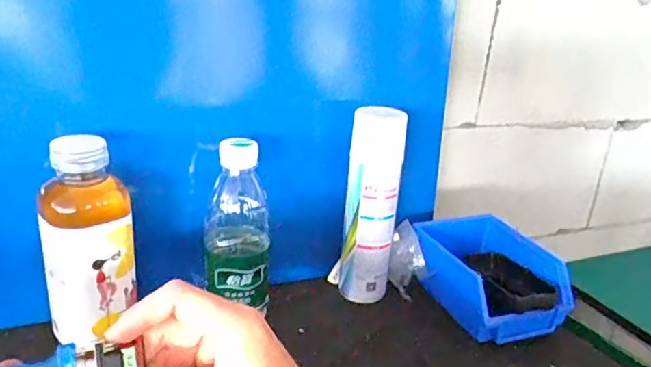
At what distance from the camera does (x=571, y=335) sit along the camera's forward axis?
502 mm

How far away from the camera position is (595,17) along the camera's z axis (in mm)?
869

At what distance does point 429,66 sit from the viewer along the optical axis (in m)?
0.612

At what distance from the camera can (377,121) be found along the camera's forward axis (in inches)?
19.74

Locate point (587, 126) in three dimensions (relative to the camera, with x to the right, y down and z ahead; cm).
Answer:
(42.4, -9.2, 85.0)

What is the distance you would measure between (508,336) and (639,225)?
69.7 centimetres

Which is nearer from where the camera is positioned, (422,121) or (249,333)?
(249,333)

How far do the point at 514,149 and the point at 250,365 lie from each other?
0.645 m

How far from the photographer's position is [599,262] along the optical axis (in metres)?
0.932

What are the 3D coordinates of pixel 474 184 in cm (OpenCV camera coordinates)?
(22.5, 0.2, 79.6)

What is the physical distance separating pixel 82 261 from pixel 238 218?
0.430ft

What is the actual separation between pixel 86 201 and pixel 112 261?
52 millimetres

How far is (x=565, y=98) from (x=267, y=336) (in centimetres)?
97.7

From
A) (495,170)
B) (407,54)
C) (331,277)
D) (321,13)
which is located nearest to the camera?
(331,277)

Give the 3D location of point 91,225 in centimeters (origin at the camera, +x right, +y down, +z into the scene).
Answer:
(-18.3, 3.3, 41.0)

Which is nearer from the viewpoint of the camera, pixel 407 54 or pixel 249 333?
pixel 249 333

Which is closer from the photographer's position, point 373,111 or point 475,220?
point 373,111

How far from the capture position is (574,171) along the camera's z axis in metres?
0.886

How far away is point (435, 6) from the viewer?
0.595 metres

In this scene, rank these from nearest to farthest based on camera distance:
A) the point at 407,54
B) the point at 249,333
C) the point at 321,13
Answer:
the point at 249,333, the point at 407,54, the point at 321,13

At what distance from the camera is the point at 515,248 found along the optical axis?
546mm

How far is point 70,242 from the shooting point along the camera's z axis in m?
0.402

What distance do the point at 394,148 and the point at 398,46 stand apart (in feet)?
0.634
